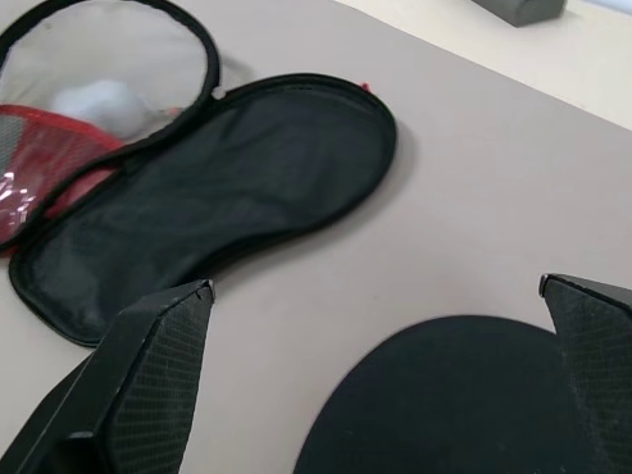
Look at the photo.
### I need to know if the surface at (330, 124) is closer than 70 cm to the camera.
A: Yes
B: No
A: Yes

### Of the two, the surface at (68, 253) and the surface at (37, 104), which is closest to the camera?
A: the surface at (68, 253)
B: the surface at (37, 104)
A: the surface at (68, 253)

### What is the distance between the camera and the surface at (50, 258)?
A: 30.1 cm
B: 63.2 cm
A: 30.1 cm

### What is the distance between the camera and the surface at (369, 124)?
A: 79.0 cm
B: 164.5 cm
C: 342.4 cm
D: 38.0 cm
D: 38.0 cm

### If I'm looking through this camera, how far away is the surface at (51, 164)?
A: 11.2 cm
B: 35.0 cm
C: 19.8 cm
B: 35.0 cm

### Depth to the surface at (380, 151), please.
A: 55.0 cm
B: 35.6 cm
B: 35.6 cm

